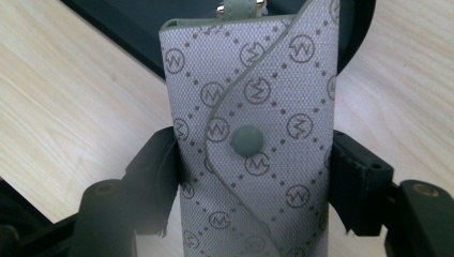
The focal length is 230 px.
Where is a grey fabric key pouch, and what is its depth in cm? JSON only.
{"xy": [257, 139], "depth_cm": 7.6}
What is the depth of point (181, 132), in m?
0.082
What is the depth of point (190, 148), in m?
0.083
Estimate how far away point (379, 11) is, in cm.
16.8
